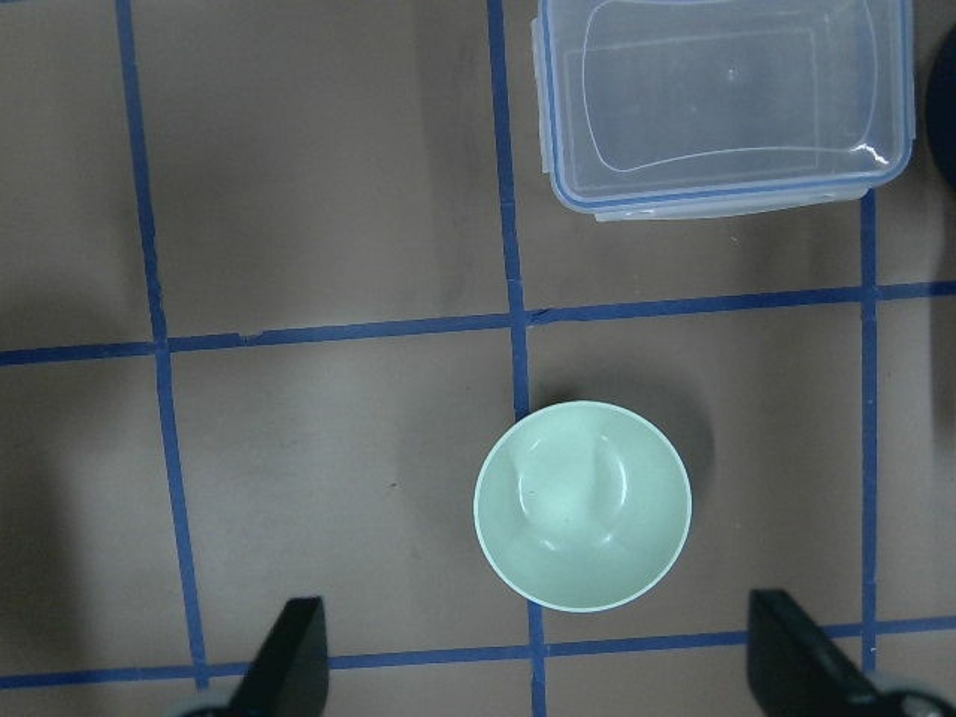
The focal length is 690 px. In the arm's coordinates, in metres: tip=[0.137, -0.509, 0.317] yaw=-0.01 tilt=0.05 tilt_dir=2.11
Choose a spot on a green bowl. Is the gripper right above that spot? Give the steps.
Green bowl: pixel (583, 492)
Where the gripper would land: (513, 429)
Error right in the picture ≈ 0.049 m
Error up in the picture ≈ -0.054 m
Picture right, in the arm's axes = (cos(yaw), sin(yaw)) = (cos(-0.01), sin(-0.01)) = (1.000, -0.010)
Picture up, in the arm's axes = (-sin(yaw), cos(yaw)) = (0.010, 1.000)
Move = error right × picture right + error up × picture up = 0.049 × (1.000, -0.010) + (-0.054) × (0.010, 1.000) = (0.048, -0.054) m
New position = tip + move = (0.137, -0.509) + (0.048, -0.054) = (0.185, -0.563) m
Distance to move = √(0.048² + (-0.054)²) = 0.072 m
Lined up (within 0.02 m)? 0.072 ≥ 0.02, so no
